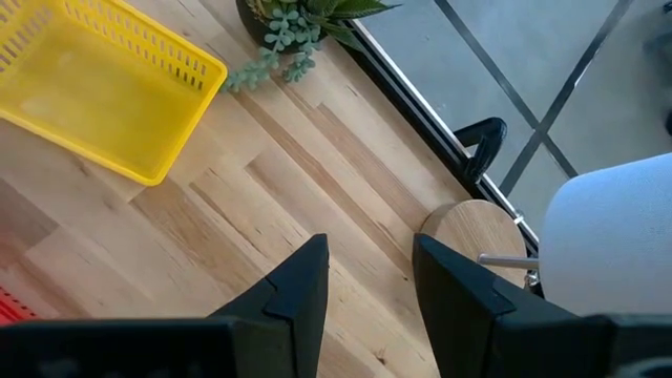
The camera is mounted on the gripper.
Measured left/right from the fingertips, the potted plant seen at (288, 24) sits 0.057 m to the left.
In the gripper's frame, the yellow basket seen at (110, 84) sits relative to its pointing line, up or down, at 0.038 m up.
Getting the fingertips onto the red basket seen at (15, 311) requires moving 0.243 m to the left, 0.111 m down and 0.100 m forward.
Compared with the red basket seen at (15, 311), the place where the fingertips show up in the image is higher.
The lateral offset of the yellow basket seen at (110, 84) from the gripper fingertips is 0.211 m to the left.
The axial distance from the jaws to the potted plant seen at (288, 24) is 0.239 m.
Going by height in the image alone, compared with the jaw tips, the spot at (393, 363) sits lower.
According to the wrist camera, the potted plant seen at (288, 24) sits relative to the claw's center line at 0.087 m up.
